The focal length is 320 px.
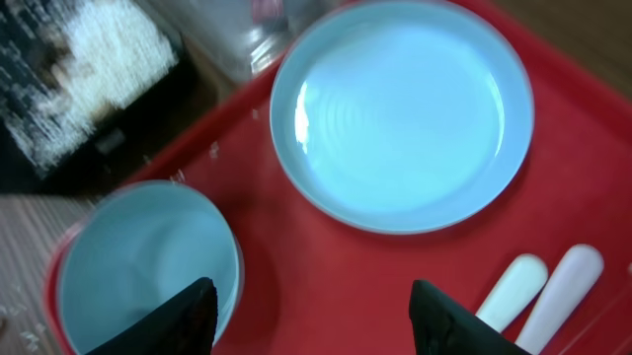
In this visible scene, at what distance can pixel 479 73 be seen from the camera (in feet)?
0.808

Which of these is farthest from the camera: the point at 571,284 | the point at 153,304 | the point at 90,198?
the point at 90,198

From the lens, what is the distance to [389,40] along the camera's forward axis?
26.3cm

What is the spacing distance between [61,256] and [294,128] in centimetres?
21.1

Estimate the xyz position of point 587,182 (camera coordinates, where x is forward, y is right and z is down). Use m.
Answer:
(0.224, 0.193, 0.004)

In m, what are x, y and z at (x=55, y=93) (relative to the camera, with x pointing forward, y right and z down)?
(0.295, -0.239, -0.078)

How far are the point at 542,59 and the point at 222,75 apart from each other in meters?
0.257

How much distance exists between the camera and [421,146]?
24.1 centimetres

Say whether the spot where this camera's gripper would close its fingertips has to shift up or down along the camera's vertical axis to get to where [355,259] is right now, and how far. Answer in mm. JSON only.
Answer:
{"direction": "down", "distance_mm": 25}

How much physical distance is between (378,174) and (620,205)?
0.164 meters

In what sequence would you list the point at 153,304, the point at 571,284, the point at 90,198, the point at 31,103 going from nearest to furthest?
the point at 571,284 → the point at 153,304 → the point at 90,198 → the point at 31,103

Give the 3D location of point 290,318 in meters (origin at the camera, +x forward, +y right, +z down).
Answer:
(0.224, -0.015, 0.099)

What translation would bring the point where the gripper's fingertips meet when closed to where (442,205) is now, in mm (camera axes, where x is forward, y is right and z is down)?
(128, 91, -15)

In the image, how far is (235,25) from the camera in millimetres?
290

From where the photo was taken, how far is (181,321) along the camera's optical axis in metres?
0.071

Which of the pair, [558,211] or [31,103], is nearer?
[558,211]

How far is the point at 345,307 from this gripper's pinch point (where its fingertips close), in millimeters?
141

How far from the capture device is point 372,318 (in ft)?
0.715

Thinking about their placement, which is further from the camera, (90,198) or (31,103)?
(31,103)

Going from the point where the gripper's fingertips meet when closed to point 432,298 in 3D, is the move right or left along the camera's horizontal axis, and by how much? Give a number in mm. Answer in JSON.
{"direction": "right", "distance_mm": 30}

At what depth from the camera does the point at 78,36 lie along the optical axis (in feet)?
1.012

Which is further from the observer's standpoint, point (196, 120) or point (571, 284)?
point (196, 120)

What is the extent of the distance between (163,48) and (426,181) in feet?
0.856

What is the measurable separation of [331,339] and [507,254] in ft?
0.438

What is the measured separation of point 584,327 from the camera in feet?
0.657

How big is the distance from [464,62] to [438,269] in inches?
6.33

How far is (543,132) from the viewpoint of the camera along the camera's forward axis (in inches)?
9.31
